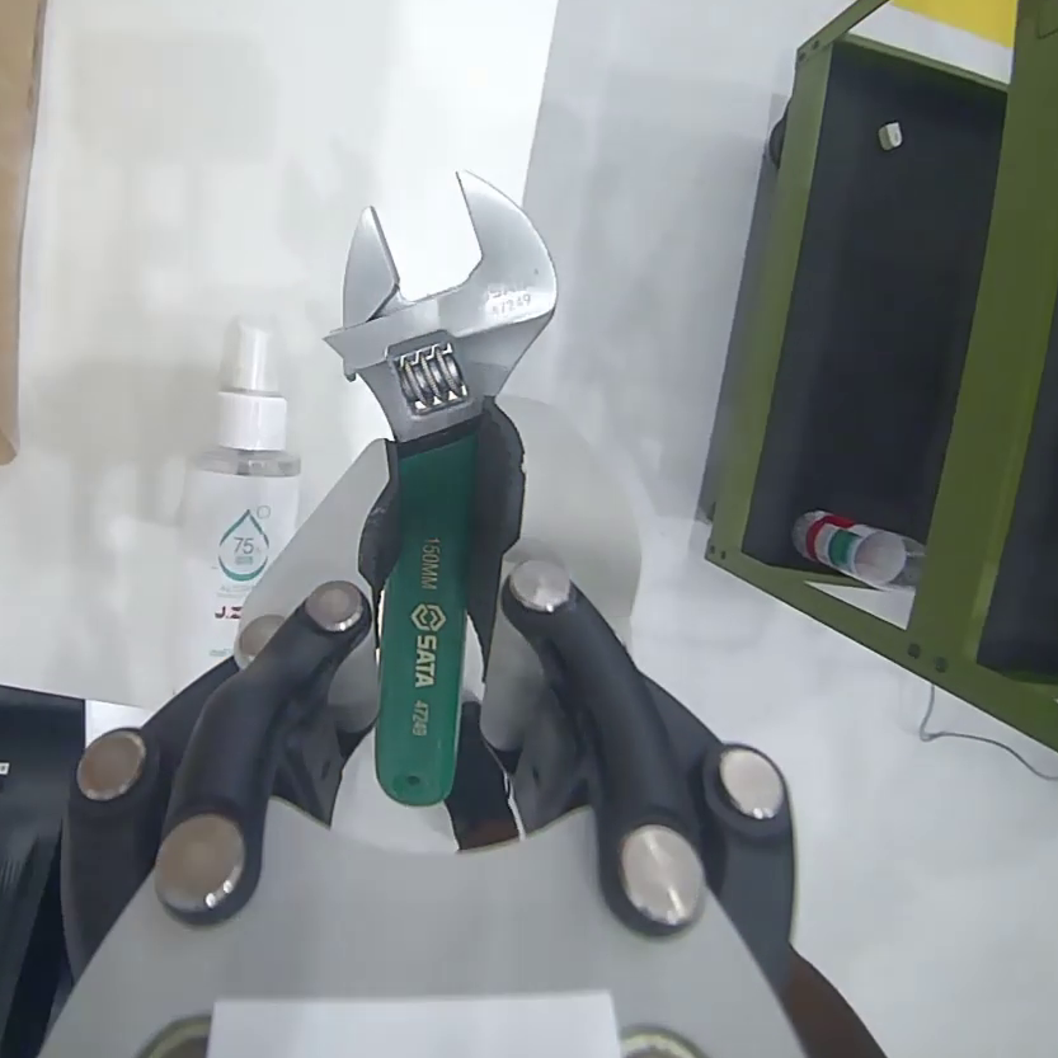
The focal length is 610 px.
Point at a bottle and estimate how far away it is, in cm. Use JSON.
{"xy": [244, 480], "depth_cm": 23.6}
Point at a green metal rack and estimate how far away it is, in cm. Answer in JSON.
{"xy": [1006, 341], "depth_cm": 42.7}
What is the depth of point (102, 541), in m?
0.238
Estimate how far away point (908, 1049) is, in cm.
100.2
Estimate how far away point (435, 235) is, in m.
0.232
